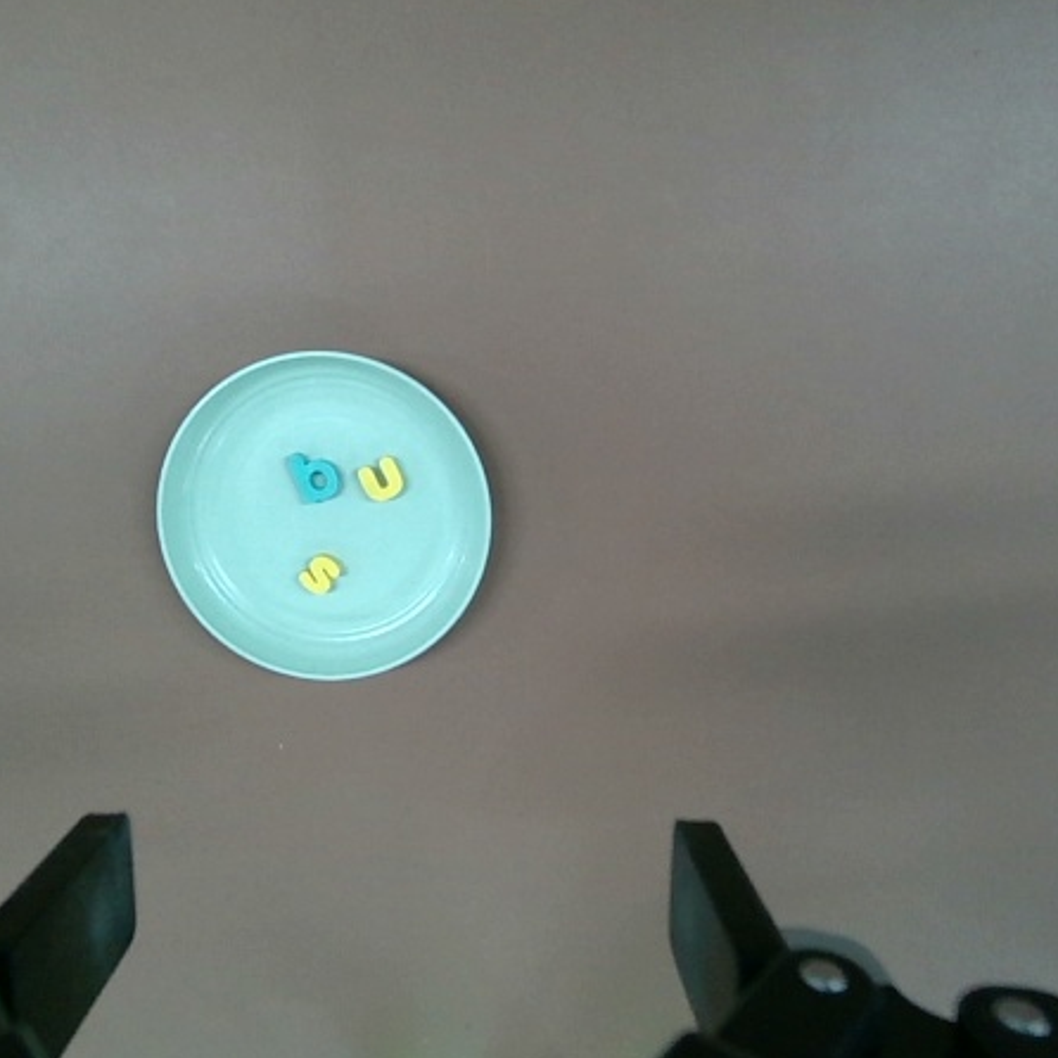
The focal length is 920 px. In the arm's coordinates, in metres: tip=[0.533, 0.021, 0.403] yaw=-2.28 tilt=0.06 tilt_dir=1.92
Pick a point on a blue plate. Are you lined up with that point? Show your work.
Blue plate: pixel (252, 525)
Going straight down, the gripper lands at: (464, 499)
Offset right in the picture ≈ -0.130 m
Offset up in the picture ≈ -0.017 m
Picture right, in the arm's axes = (cos(yaw), sin(yaw)) = (cos(-2.28), sin(-2.28)) = (-0.651, -0.759)
Picture up, in the arm's axes = (-sin(yaw), cos(yaw)) = (0.759, -0.651)
Move = offset right × picture right + offset up × picture up = -0.130 × (-0.651, -0.759) + (-0.017) × (0.759, -0.651) = (0.072, 0.110) m
New position = tip + move = (0.533, 0.021) + (0.072, 0.110) = (0.605, 0.131) m
Length of the move = √(0.072² + 0.110²) = 0.131 m
Lined up (within 0.02 m)? 0.131 ≥ 0.02, so no
